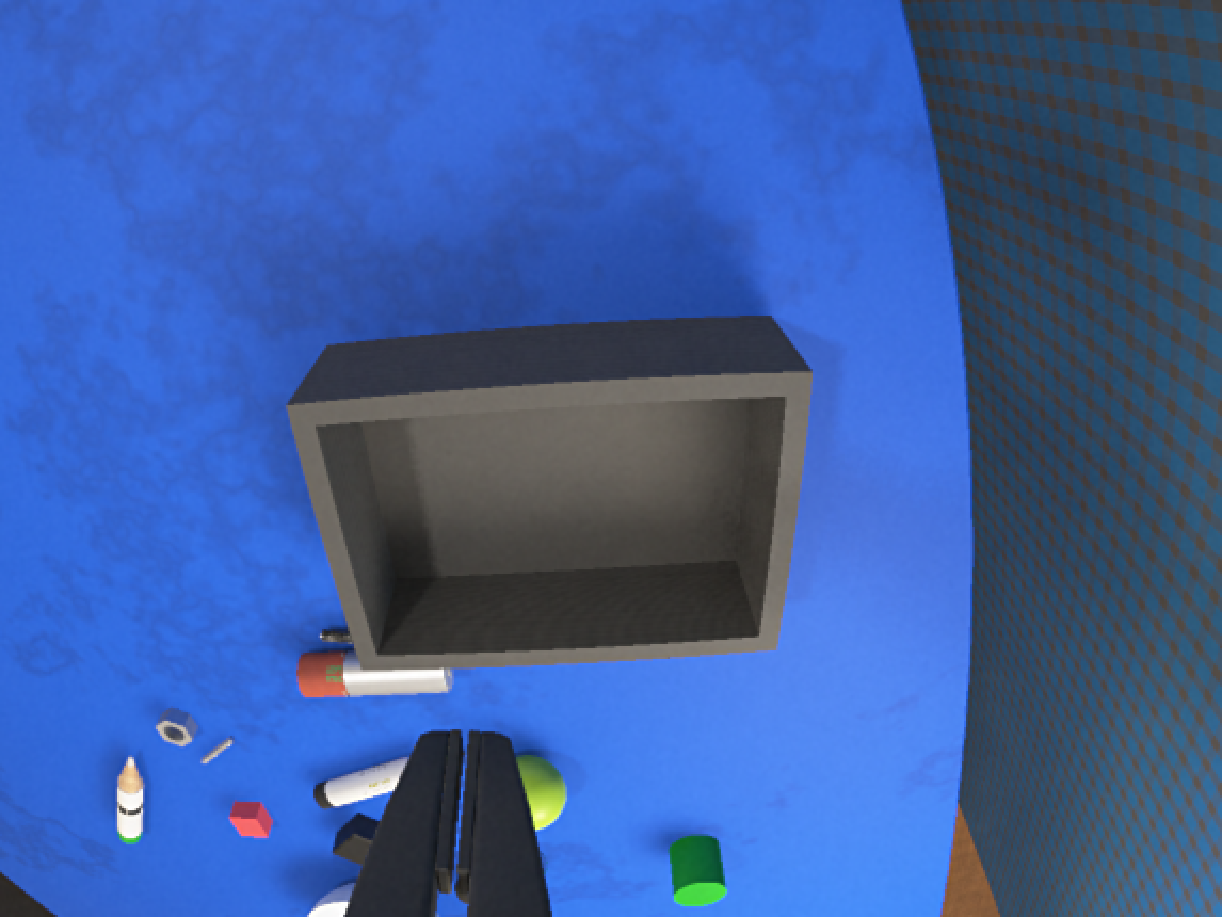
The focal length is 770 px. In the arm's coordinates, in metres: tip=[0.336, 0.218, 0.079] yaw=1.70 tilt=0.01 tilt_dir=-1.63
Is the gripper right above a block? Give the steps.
Block: pixel (355, 839)
Spot straight below the gripper: (506, 389)
Error right in the image: about -0.092 m
Error up in the image: about -0.298 m
Image right, in the arm's axes = (cos(yaw), sin(yaw)) = (cos(1.70), sin(1.70)) = (-0.129, 0.992)
Image up, in the arm's axes = (-sin(yaw), cos(yaw)) = (-0.992, -0.129)
Move = error right * image right + error up * image up = -0.092 * (-0.129, 0.992) + (-0.298) * (-0.992, -0.129) = (0.307, -0.053) m
New position = tip + move = (0.336, 0.218) + (0.307, -0.053) = (0.643, 0.165) m
Distance to move = sqrt(0.307^2 + (-0.053)^2) = 0.312 m
Lined up (within 0.02 m)? 0.312 >= 0.02, so no
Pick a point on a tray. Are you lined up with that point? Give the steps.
Tray: pixel (557, 489)
Spot straight below the gripper: (506, 389)
Error right in the image: about 0.017 m
Error up in the image: about -0.064 m
Image right, in the arm's axes = (cos(yaw), sin(yaw)) = (cos(1.70), sin(1.70)) = (-0.129, 0.992)
Image up, in the arm's axes = (-sin(yaw), cos(yaw)) = (-0.992, -0.129)
Move = error right * image right + error up * image up = 0.017 * (-0.129, 0.992) + (-0.064) * (-0.992, -0.129) = (0.061, 0.025) m
New position = tip + move = (0.336, 0.218) + (0.061, 0.025) = (0.397, 0.243) m
Distance to move = sqrt(0.061^2 + 0.025^2) = 0.066 m
Lined up (within 0.02 m)? 0.066 >= 0.02, so no
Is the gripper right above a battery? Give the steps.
Battery: pixel (348, 677)
Spot straight below the gripper: (506, 389)
Error right in the image: about -0.074 m
Error up in the image: about -0.155 m
Image right, in the arm's axes = (cos(yaw), sin(yaw)) = (cos(1.70), sin(1.70)) = (-0.129, 0.992)
Image up, in the arm's axes = (-sin(yaw), cos(yaw)) = (-0.992, -0.129)
Move = error right * image right + error up * image up = -0.074 * (-0.129, 0.992) + (-0.155) * (-0.992, -0.129) = (0.163, -0.053) m
New position = tip + move = (0.336, 0.218) + (0.163, -0.053) = (0.499, 0.165) m
Distance to move = sqrt(0.163^2 + (-0.053)^2) = 0.171 m
Lined up (within 0.02 m)? 0.171 >= 0.02, so no
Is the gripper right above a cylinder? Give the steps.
Cylinder: pixel (696, 871)
Spot straight below the gripper: (506, 389)
Error right in the image: about 0.108 m
Error up in the image: about -0.310 m
Image right, in the arm's axes = (cos(yaw), sin(yaw)) = (cos(1.70), sin(1.70)) = (-0.129, 0.992)
Image up, in the arm's axes = (-sin(yaw), cos(yaw)) = (-0.992, -0.129)
Move = error right * image right + error up * image up = 0.108 * (-0.129, 0.992) + (-0.310) * (-0.992, -0.129) = (0.294, 0.147) m
New position = tip + move = (0.336, 0.218) + (0.294, 0.147) = (0.630, 0.365) m
Distance to move = sqrt(0.294^2 + 0.147^2) = 0.329 m
Lined up (within 0.02 m)? 0.329 >= 0.02, so no
